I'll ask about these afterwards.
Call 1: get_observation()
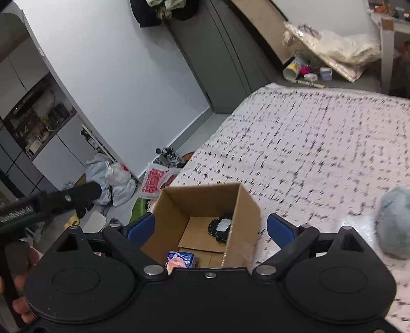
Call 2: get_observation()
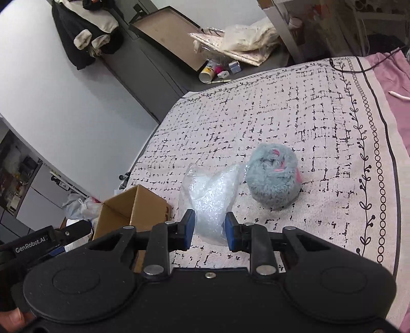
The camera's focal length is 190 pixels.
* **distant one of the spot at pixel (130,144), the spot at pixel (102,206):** The spot at pixel (130,144).
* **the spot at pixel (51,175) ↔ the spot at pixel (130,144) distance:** 0.799 meters.
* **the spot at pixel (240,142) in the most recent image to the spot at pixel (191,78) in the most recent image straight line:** 0.556 meters.
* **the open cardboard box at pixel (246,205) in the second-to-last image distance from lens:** 0.251 meters.
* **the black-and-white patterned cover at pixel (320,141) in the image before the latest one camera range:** 0.354 meters.
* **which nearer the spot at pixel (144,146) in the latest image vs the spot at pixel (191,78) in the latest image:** The spot at pixel (191,78) in the latest image.
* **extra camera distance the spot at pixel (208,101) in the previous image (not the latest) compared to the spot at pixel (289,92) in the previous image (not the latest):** 1.135 meters.
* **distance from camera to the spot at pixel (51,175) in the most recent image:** 1.232 meters.
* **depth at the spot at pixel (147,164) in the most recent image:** 0.557 meters.
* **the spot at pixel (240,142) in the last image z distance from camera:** 0.391 meters.
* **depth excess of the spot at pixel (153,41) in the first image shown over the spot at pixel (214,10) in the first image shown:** 0.274 meters.
